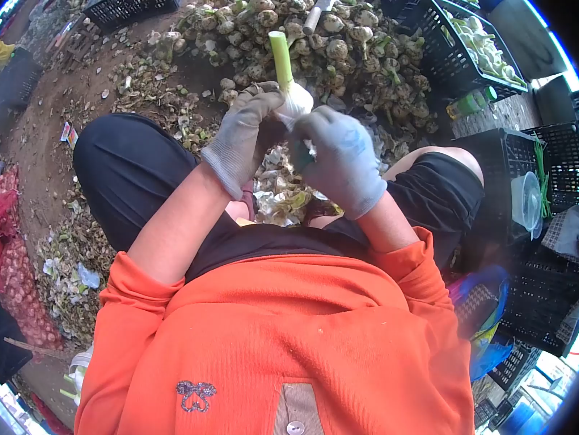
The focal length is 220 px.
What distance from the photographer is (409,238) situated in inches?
10.21

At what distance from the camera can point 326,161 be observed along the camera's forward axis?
0.225 metres

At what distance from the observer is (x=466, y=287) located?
1.460ft

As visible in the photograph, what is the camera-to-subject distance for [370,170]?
0.240 meters

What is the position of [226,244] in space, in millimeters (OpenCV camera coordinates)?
(-84, 37, 293)

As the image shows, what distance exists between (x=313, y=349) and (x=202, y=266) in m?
0.177

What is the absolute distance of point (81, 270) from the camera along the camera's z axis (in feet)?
1.990

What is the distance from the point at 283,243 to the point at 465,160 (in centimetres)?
33.6

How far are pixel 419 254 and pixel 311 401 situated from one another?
0.207 m

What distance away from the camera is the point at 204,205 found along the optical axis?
23.4 cm

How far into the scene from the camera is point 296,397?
0.120 meters

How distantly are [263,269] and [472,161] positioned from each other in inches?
15.06

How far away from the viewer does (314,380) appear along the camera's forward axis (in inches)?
5.07

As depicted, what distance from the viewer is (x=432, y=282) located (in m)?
0.250

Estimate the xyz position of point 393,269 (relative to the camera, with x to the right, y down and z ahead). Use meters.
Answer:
(0.130, 0.063, 0.252)

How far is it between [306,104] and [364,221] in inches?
6.21

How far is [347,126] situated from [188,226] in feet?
0.661

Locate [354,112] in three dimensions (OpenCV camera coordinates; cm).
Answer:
(20.7, -32.5, 62.2)
